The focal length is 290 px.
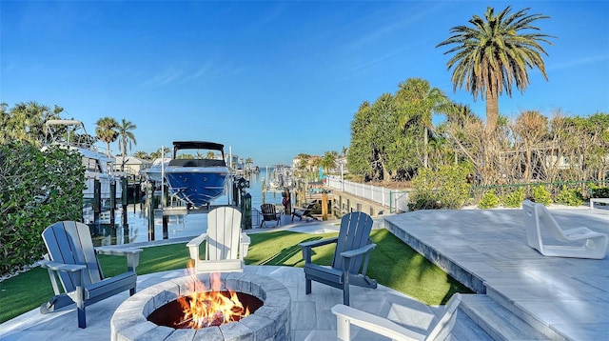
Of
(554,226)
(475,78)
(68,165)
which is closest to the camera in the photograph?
(554,226)

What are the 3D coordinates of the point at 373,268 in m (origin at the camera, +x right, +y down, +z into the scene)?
(1.14, 1.61, 4.73)

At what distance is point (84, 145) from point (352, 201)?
18.3 meters

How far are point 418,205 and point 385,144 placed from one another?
13535 millimetres

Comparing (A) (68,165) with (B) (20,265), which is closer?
(B) (20,265)

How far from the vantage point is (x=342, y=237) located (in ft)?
11.7

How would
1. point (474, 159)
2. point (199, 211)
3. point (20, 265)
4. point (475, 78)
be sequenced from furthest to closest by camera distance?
point (475, 78), point (474, 159), point (199, 211), point (20, 265)

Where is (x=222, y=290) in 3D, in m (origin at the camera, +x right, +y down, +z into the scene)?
(-0.79, 1.15, 2.74)

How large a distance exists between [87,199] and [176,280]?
17.6 metres

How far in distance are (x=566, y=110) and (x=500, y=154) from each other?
146 inches

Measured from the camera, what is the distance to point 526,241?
208 inches

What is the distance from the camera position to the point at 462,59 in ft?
55.0

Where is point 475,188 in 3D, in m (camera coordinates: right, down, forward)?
(6.33, 0.65, 10.62)

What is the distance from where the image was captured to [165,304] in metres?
2.52

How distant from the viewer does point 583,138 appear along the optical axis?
12141 mm

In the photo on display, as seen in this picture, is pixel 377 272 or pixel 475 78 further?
pixel 475 78

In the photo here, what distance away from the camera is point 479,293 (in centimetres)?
353

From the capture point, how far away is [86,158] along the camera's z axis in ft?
58.0

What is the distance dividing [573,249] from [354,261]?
368cm

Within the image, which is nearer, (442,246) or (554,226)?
(554,226)

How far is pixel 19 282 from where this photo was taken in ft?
14.7

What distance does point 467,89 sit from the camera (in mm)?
16859

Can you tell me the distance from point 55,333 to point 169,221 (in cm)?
1374
